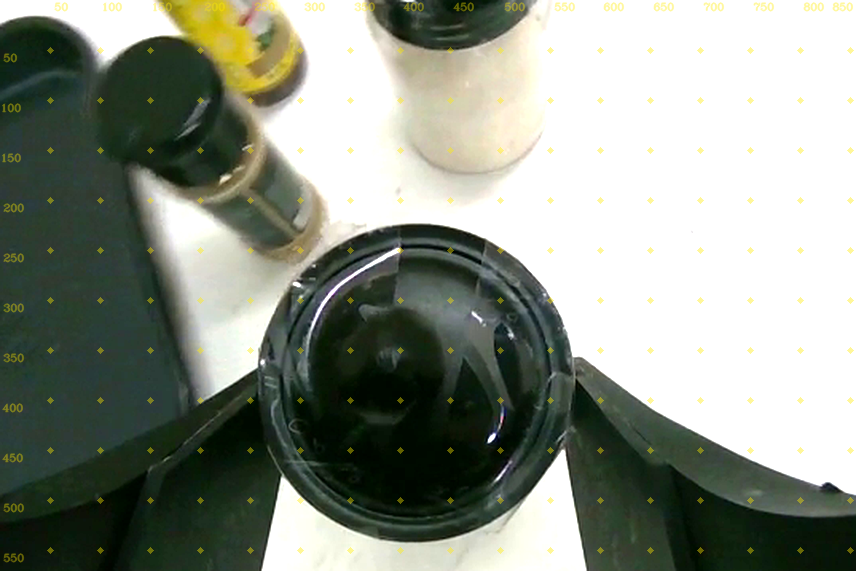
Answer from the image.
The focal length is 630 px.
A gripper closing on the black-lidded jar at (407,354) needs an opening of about 0.061 m.
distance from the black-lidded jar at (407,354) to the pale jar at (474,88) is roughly 0.121 m
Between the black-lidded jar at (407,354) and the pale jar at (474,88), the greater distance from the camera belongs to the pale jar.
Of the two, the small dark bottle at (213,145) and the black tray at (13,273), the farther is the black tray.
